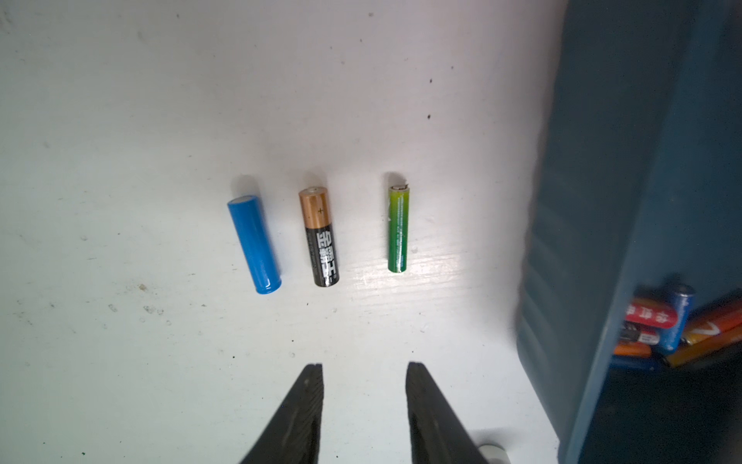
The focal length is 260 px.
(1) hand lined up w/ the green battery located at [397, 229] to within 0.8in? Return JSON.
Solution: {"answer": false}
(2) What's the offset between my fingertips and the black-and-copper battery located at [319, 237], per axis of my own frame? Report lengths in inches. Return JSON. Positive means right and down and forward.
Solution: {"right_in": -0.9, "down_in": -1.1, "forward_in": 1.9}
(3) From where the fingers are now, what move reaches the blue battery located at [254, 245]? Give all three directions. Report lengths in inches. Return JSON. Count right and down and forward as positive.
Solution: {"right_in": -2.2, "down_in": -0.9, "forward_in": 1.9}
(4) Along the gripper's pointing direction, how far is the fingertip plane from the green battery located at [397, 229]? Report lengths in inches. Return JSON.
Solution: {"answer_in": 2.0}
